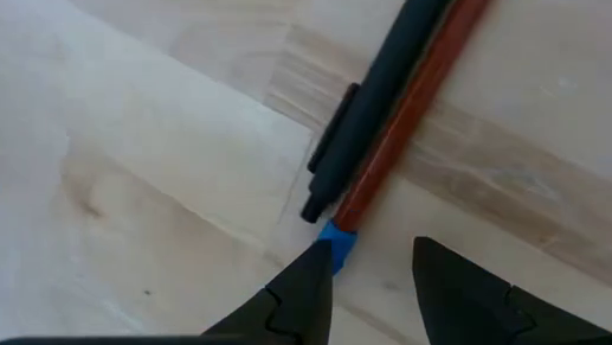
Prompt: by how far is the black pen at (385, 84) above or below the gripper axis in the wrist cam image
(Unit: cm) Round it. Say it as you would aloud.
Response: Up by five centimetres

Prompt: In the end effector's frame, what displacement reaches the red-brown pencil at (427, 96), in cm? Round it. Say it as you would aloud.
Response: Right by one centimetre, then up by four centimetres, then forward by zero centimetres

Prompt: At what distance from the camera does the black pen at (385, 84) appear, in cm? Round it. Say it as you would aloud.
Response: Ten centimetres

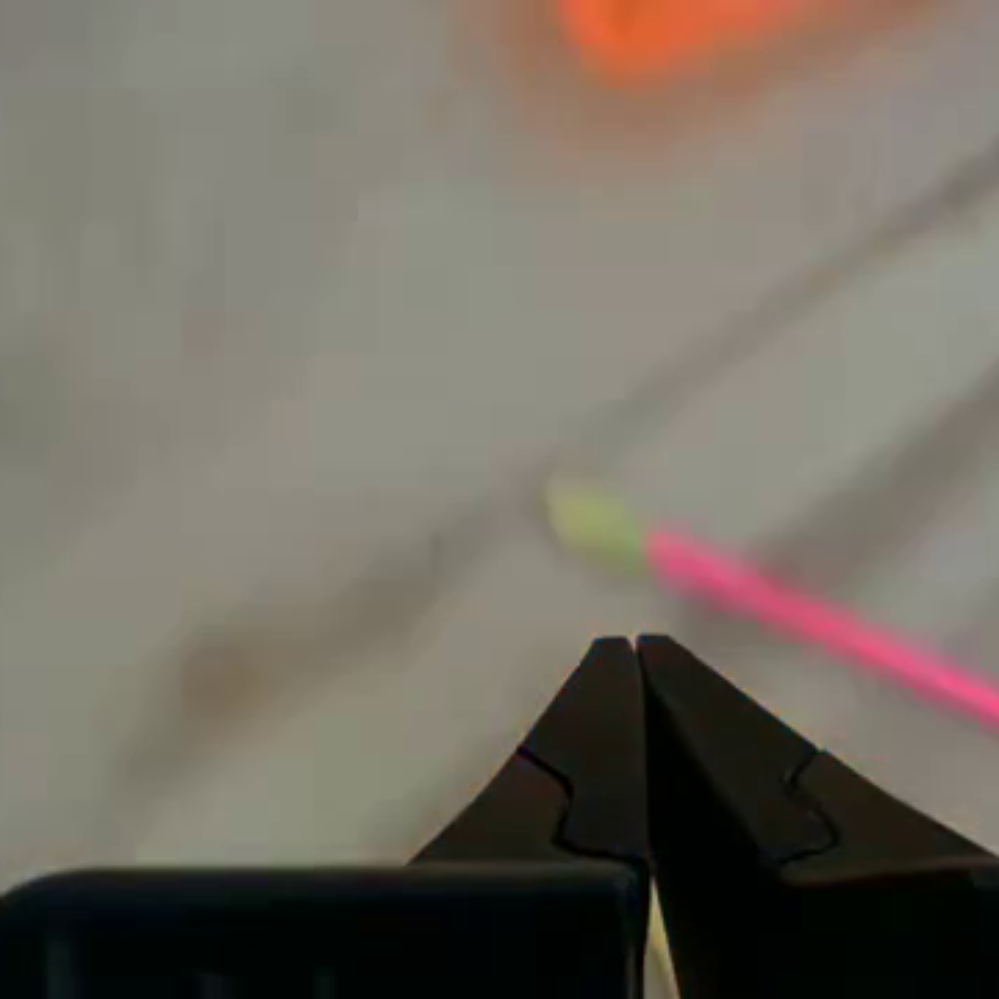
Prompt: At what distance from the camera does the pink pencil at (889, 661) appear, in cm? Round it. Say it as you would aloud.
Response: Twenty-two centimetres

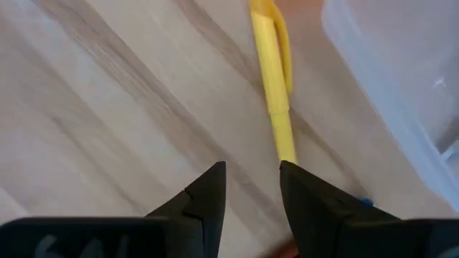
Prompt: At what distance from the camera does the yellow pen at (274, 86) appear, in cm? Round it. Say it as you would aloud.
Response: Twelve centimetres

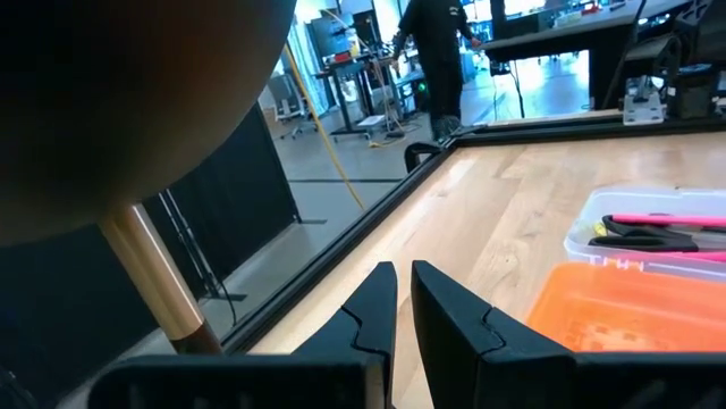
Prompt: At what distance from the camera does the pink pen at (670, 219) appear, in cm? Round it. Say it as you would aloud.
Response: Thirty-three centimetres

